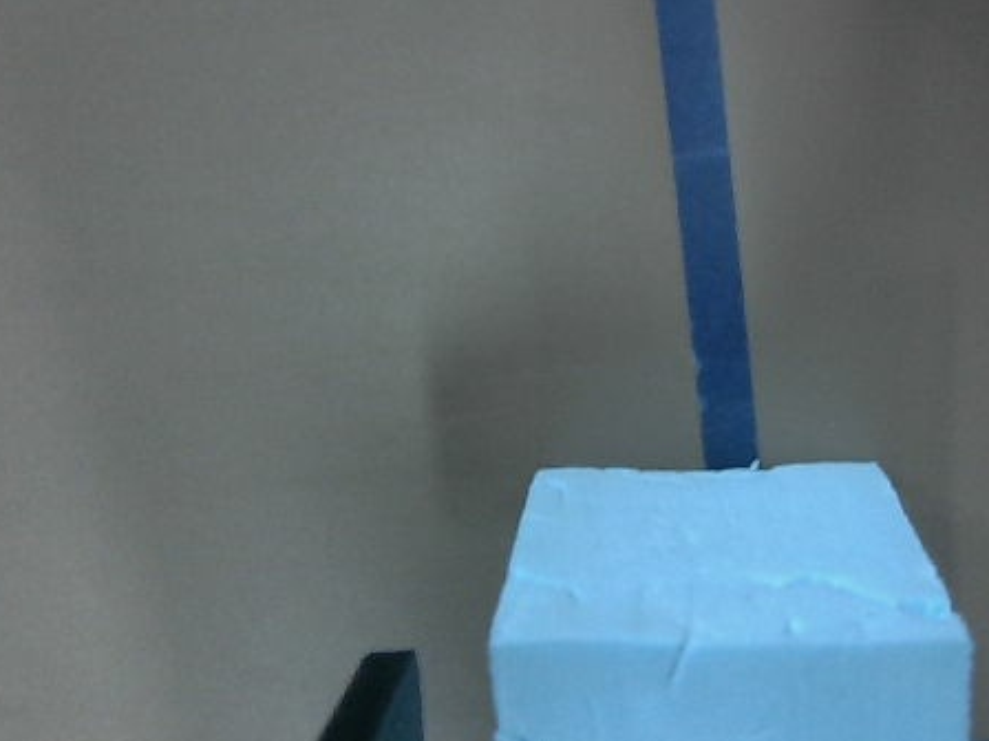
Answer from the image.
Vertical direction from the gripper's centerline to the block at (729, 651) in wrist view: up
